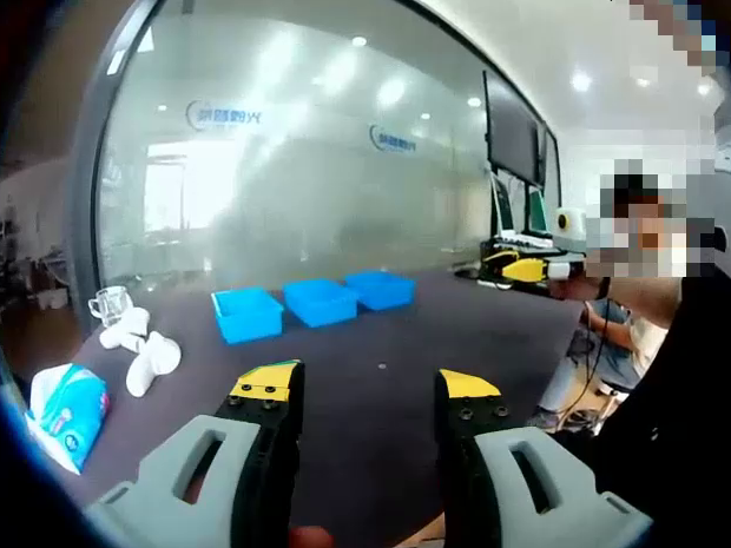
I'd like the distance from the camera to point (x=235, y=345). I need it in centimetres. 40.5
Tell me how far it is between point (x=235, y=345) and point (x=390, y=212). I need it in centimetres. 72.4
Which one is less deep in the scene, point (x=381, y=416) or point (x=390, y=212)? point (x=381, y=416)
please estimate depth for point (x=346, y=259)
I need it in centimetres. 86.1
